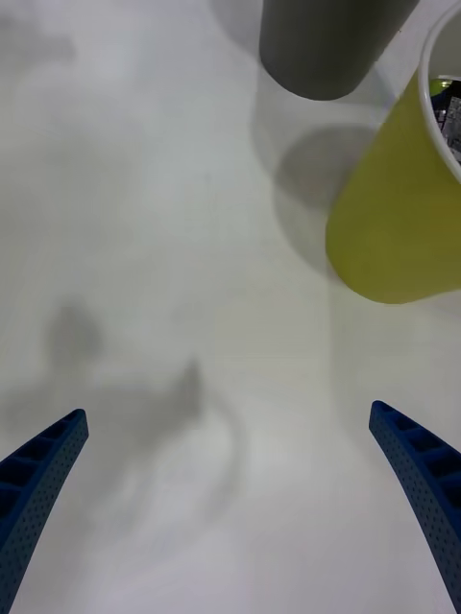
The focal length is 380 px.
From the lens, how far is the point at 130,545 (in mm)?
336

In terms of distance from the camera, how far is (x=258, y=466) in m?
0.379

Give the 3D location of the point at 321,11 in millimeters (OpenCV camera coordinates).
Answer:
(97, -306, 383)

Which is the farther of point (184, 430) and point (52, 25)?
point (52, 25)

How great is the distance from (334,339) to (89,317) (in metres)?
0.263

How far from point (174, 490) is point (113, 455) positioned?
0.219 ft

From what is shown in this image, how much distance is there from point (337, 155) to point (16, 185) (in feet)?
1.241

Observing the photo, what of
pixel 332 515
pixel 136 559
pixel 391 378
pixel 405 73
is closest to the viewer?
pixel 136 559

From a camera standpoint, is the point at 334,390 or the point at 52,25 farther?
the point at 52,25

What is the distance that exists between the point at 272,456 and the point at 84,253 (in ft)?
0.934

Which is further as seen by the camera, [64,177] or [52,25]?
[52,25]

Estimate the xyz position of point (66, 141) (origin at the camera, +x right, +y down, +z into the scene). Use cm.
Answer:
(-17.8, -18.8, 41.7)

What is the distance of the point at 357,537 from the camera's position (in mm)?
379

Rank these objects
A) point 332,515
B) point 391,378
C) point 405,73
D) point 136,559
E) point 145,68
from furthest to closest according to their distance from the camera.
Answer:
point 405,73 → point 145,68 → point 391,378 → point 332,515 → point 136,559

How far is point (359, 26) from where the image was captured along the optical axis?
387 mm

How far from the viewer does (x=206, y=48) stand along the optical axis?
48.9cm

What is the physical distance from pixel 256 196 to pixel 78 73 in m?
0.257

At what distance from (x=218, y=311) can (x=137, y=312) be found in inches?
3.34

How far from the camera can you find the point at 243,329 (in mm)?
409

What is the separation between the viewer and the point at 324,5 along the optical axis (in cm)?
37.5

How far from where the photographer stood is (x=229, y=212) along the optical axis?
0.439 m

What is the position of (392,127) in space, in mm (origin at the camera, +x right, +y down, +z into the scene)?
(124, -137, 280)

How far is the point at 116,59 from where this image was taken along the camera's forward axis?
0.458 meters
